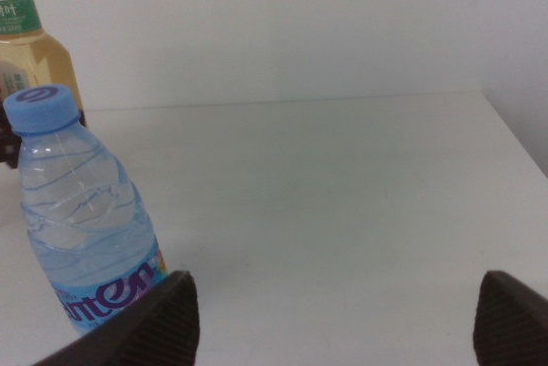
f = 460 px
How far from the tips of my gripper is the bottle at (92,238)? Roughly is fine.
18 centimeters
